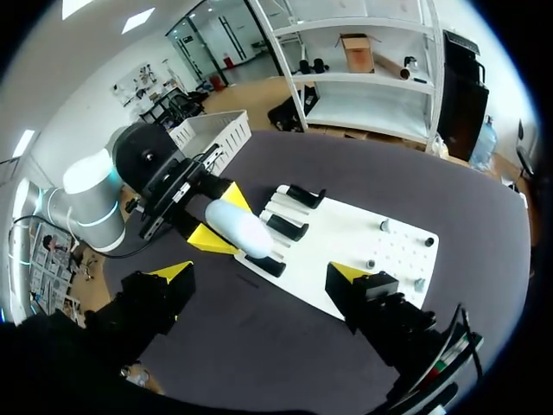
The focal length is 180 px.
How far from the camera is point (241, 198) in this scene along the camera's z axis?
167 millimetres

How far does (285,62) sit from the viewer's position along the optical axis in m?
1.094

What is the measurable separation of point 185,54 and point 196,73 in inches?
24.90

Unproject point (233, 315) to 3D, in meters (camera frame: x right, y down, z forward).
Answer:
(-0.049, 0.175, 0.241)

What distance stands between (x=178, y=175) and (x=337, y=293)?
18.2cm

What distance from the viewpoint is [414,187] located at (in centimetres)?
24.1

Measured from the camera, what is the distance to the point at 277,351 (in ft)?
0.616

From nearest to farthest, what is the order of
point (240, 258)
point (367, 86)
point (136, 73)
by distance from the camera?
1. point (240, 258)
2. point (367, 86)
3. point (136, 73)

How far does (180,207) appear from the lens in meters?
0.186

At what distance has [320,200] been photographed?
25.6 cm

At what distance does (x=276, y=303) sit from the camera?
232mm

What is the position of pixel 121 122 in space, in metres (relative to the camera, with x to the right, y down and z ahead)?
(-3.256, -1.793, 2.868)

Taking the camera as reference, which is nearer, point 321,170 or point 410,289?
point 410,289

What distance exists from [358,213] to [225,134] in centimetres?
34.1

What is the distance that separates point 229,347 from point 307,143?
430mm

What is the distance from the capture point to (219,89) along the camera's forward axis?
379.7 cm

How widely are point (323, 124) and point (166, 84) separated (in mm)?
3997

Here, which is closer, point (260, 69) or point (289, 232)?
point (289, 232)

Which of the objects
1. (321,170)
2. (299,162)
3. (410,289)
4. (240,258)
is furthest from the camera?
(299,162)

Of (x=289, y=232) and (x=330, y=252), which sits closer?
(x=330, y=252)

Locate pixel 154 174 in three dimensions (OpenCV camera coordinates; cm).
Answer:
(-12.1, -3.0, 17.0)

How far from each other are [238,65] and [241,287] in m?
4.470

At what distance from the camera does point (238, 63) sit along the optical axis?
3208 millimetres
